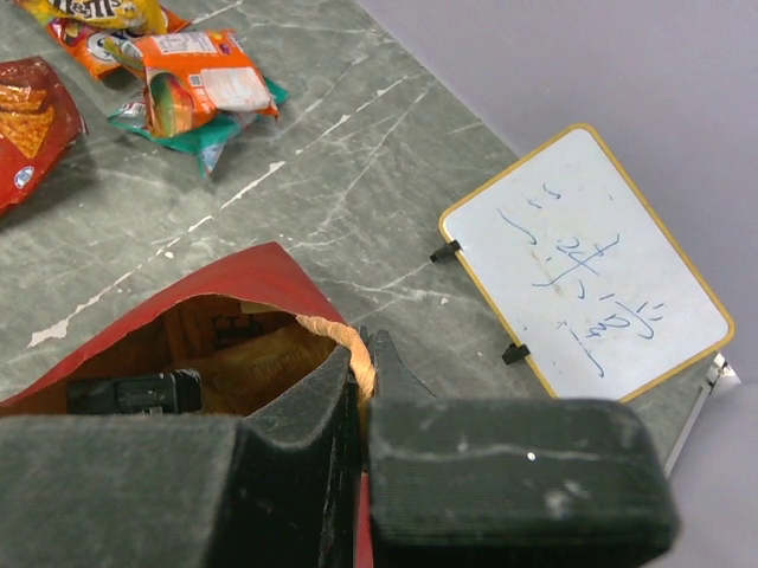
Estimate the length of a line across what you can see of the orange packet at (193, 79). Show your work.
True size: about 12.4 cm
Edge pixels: (147, 89), (256, 67)
Size in pixels = sqrt((256 - 147)^2 + (89 - 67)^2) = 111 px
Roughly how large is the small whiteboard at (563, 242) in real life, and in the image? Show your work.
True size: about 29.6 cm
Edge pixels: (512, 167), (657, 381)
Size in pixels = sqrt((657 - 512)^2 + (381 - 167)^2) = 258 px
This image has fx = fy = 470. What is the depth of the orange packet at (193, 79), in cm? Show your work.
Distance = focal length * true size / size in pixels = 470 * 12.4 / 111 = 52.5 cm
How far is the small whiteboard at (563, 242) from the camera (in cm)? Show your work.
Distance = focal length * true size / size in pixels = 470 * 29.6 / 258 = 53.9 cm
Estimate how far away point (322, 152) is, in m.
0.589
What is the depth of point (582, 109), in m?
0.575
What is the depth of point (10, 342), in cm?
43.1
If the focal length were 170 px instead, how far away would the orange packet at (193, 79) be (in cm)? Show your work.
Distance = focal length * true size / size in pixels = 170 * 12.4 / 111 = 19.0 cm
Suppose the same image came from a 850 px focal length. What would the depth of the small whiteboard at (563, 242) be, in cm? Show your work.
Distance = focal length * true size / size in pixels = 850 * 29.6 / 258 = 97.5 cm
